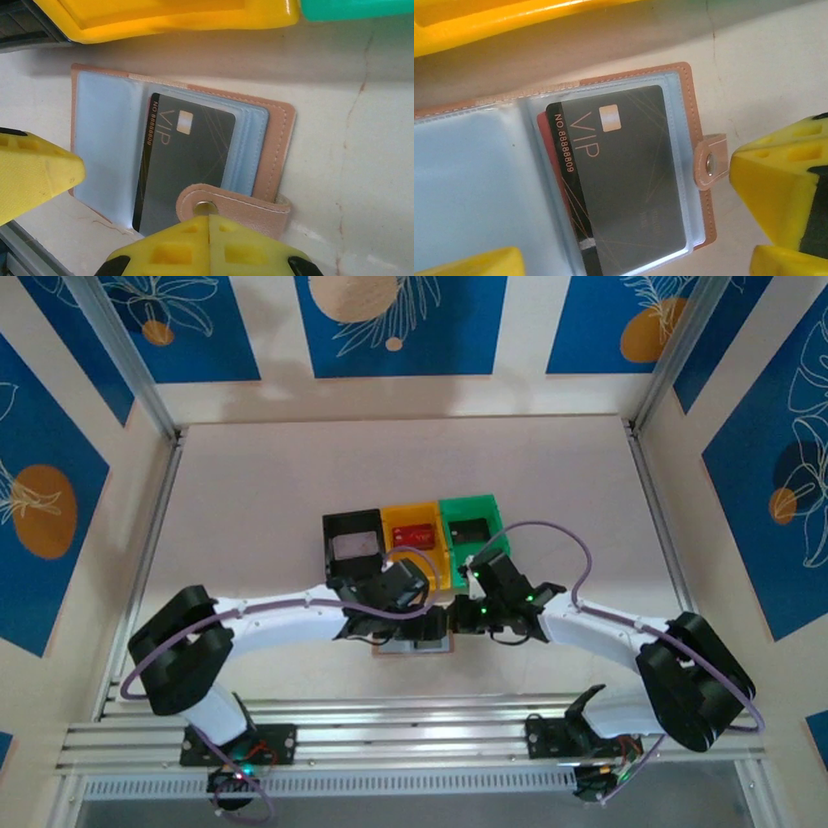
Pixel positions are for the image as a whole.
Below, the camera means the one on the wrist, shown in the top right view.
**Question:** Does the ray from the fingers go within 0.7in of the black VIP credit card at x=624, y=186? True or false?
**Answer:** True

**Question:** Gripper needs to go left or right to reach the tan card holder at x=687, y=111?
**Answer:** Right for the tan card holder at x=687, y=111.

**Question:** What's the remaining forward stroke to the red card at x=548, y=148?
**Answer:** It's 3.4cm.

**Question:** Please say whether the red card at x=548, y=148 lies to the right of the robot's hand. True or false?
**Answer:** False

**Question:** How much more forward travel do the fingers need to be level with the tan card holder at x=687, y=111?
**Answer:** Roughly 7.0cm.

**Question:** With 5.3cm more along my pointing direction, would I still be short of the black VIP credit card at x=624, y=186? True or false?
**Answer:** False

